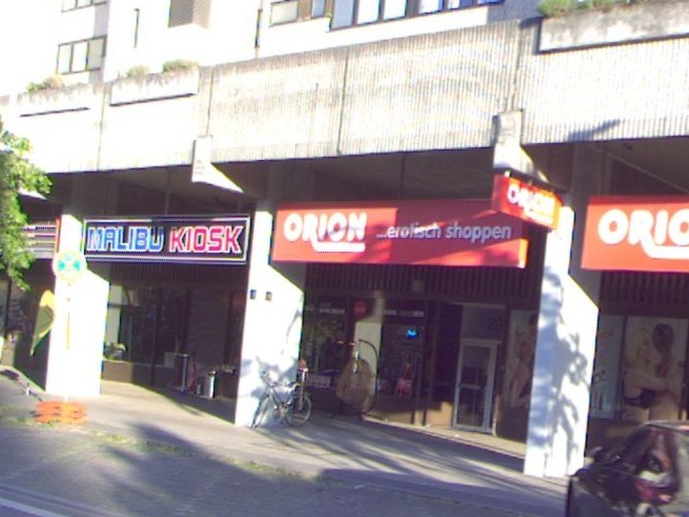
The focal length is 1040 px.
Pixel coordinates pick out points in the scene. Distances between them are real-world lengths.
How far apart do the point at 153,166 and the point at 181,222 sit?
2102 mm

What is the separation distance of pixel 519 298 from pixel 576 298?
7118 mm

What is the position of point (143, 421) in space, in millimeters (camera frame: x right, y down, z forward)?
(-3952, 3147, 21284)

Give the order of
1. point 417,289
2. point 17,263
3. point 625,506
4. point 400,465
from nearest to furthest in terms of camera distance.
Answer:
point 625,506 < point 400,465 < point 17,263 < point 417,289

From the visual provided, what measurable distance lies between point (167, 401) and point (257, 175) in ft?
27.9

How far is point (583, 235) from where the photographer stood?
16713 millimetres

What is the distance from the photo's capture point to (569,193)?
1647 centimetres

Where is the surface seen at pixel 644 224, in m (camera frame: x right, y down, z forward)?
(4.52, -0.52, 15.43)

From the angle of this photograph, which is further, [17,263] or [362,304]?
[362,304]

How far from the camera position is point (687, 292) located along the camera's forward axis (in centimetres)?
2077

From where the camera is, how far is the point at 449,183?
21.3 metres

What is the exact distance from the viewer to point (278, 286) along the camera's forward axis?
2173 cm

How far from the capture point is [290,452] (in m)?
17.3

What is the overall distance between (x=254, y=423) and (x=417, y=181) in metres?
5.78

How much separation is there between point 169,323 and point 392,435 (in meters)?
16.9

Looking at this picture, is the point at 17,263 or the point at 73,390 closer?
the point at 17,263

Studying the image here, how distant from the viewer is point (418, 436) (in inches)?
899

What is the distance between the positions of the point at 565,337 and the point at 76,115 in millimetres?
12588

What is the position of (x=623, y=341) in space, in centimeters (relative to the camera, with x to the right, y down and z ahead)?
(593, 165, 2157)

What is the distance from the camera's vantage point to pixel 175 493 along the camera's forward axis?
1237 centimetres

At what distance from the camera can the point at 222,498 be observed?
12.3 meters

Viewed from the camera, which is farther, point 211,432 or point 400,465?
point 211,432

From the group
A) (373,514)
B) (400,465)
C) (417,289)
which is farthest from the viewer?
(417,289)
